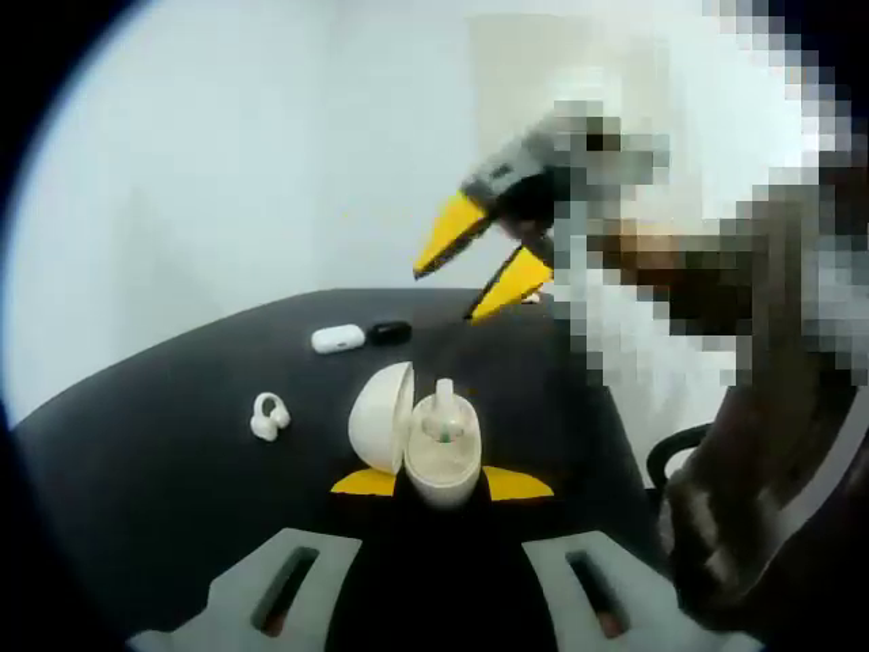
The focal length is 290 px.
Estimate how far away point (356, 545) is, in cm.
5.5
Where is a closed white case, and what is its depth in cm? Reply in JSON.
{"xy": [338, 338], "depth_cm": 28.6}
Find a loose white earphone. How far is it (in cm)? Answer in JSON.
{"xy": [270, 416], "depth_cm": 14.9}
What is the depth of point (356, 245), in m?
0.725
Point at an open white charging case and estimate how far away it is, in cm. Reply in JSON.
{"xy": [444, 459], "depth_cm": 9.4}
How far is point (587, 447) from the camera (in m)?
0.134
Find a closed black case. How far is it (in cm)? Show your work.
Location: (389, 330)
Edge pixels: (367, 333), (412, 333)
Size in pixels = 412 − 367 = 45 px
Physical size ≈ 5.1 cm
Depth = focal length × physical size ÷ size in pixels = 290 × 5.1 ÷ 45 = 32.9 cm
